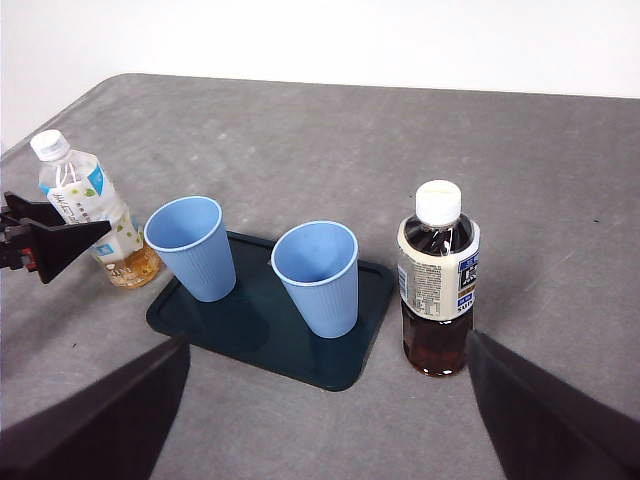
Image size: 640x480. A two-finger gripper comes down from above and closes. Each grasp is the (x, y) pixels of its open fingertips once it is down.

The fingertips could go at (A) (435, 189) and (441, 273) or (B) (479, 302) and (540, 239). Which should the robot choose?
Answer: A

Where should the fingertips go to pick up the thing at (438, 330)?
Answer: [[385, 218], [502, 235]]

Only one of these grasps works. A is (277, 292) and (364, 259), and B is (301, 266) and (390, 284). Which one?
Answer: A

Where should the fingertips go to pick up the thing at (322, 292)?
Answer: [[274, 281], [363, 259]]

